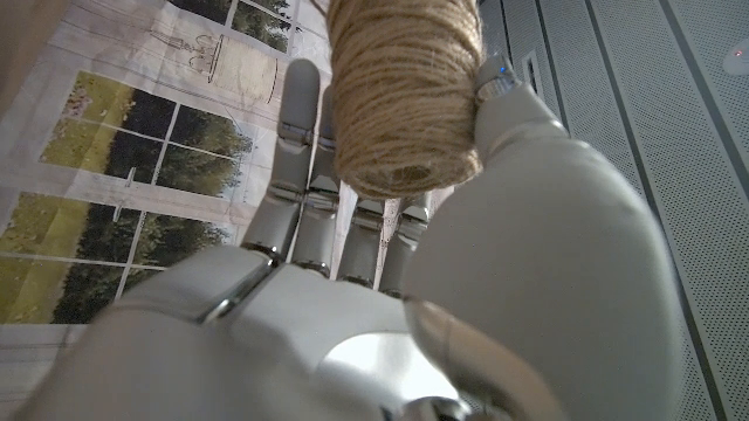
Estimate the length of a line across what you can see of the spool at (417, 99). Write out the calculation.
True size ≈ 5.3 cm
Edges: (334, 99), (473, 99)
Apparent size = 473 - 334 = 139 px
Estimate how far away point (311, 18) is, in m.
0.640
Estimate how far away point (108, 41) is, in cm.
43.1
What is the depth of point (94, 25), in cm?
42.9
